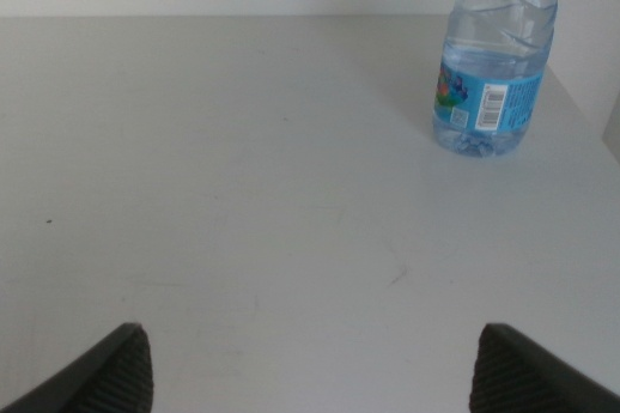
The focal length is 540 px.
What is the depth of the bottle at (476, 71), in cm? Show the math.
Actual size ≈ 6.2 cm
Opposite edges: (440, 66), (540, 82)
Size in the image = √((540 - 440)² + (82 - 66)²) = 101 px
Distance from the camera = focal length × actual size / size in the image = 540 × 6.2 / 101 = 33.1 cm
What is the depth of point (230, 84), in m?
0.470
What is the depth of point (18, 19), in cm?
58.5
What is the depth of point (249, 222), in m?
0.335
